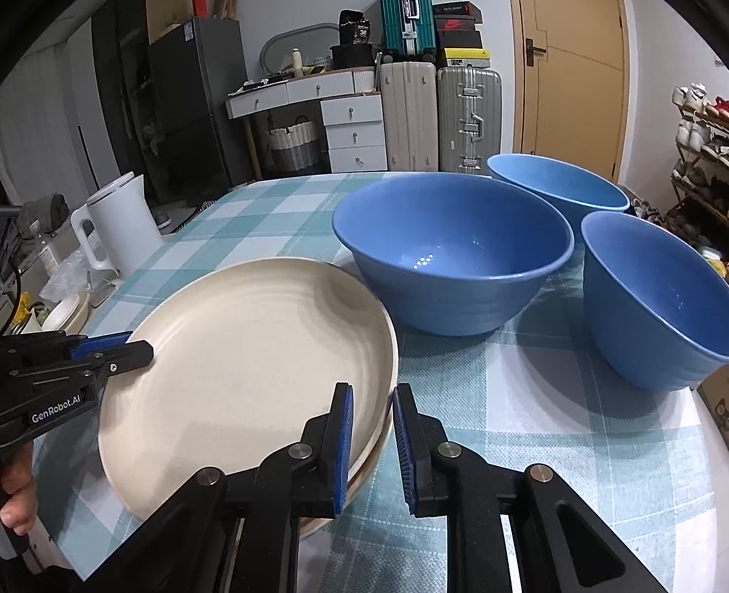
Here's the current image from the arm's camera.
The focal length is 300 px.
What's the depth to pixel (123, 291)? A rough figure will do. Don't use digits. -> Forty centimetres.
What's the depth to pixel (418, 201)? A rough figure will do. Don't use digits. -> Twenty-nine centimetres.
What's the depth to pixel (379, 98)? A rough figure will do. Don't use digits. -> One hundred fifty-nine centimetres.
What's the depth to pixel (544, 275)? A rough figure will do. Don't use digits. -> Sixteen centimetres.
